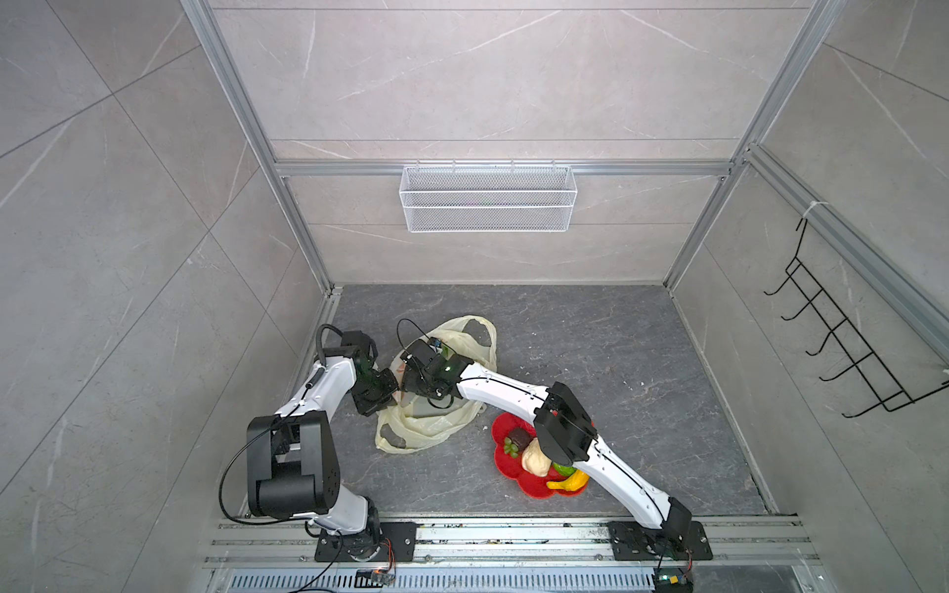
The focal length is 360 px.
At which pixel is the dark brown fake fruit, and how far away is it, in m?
(521, 436), 0.840 m
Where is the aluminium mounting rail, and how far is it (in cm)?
(235, 540), 76.5 cm
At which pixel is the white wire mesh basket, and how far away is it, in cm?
(430, 204), 95.2 cm
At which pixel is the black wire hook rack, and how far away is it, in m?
(888, 395), 0.597 m
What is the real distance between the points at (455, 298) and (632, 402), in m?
0.609
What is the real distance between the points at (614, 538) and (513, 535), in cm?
21.0
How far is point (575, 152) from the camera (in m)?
0.915
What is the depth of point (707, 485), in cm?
83.0
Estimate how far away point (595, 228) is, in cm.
109.3
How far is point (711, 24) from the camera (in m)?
0.726
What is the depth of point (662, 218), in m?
1.066
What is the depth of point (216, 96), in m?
0.764
